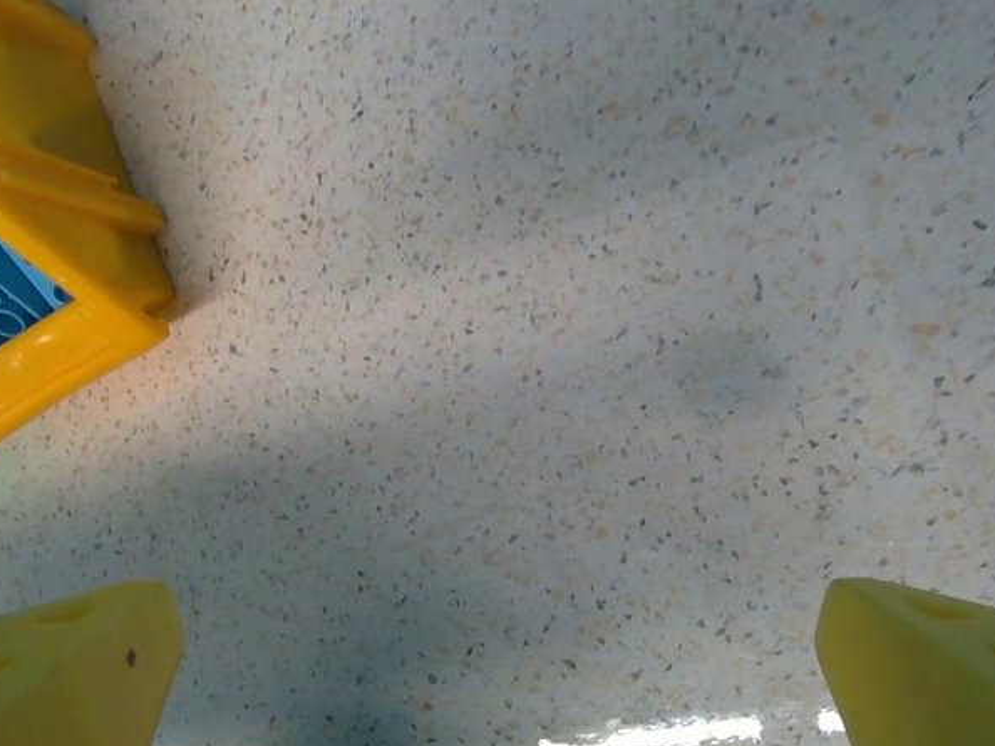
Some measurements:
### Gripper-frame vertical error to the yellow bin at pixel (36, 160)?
up by 39 millimetres

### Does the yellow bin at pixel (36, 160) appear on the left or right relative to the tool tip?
left

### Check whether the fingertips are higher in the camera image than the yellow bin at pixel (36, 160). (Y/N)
N

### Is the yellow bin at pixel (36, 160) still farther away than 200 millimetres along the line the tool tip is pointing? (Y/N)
N

